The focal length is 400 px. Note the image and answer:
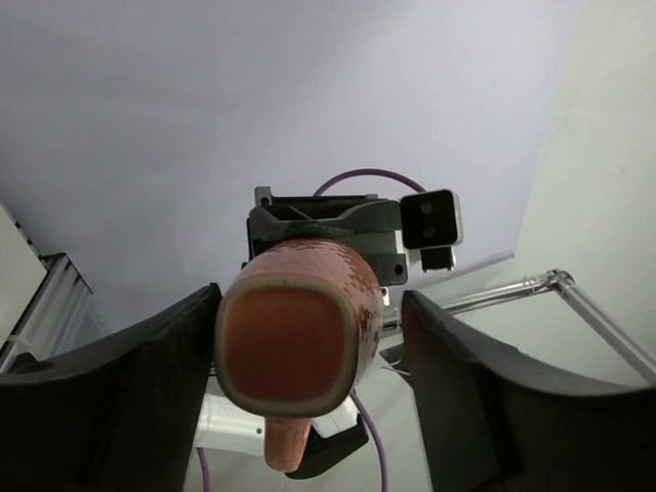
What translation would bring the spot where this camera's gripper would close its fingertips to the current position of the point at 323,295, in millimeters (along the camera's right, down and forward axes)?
(5, -4, -35)

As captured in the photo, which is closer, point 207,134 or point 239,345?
point 239,345

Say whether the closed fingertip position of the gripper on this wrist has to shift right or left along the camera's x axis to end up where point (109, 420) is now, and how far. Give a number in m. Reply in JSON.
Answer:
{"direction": "left", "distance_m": 0.033}

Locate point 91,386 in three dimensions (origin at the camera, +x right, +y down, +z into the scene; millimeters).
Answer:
(-39, 23, 66)

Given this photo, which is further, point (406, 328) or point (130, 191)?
point (130, 191)

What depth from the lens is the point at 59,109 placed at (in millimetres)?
512

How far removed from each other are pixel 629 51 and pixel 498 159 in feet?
0.862

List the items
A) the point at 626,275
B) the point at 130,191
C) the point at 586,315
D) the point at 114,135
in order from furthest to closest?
the point at 626,275, the point at 586,315, the point at 130,191, the point at 114,135

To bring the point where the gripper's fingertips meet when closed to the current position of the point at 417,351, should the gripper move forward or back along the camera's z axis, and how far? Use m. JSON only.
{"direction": "back", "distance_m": 0.032}

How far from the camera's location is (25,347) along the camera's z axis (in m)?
0.497

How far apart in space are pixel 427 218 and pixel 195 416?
0.741 ft

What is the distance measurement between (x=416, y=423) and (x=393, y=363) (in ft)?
1.966

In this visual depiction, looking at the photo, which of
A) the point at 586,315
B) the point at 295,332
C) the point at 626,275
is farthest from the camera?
the point at 626,275

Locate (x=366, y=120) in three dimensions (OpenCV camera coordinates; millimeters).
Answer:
(62, -199, 622)

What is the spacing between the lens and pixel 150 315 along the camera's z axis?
0.744 meters

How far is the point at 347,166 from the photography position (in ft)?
2.173

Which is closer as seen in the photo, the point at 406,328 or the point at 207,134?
the point at 406,328

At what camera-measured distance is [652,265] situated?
107.1cm

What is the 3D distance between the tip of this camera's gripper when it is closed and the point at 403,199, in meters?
0.178

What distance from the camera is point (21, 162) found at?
538 mm

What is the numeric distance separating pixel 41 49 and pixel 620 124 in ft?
3.100

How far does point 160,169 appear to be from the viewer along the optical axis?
1.928 feet

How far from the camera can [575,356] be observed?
1.230 metres

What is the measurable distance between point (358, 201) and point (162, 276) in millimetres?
534

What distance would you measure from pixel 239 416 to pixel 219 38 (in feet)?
1.554

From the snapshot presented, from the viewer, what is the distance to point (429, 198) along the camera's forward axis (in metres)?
0.298

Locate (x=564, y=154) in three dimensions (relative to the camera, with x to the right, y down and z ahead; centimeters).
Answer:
(45.9, -18.2, 76.8)
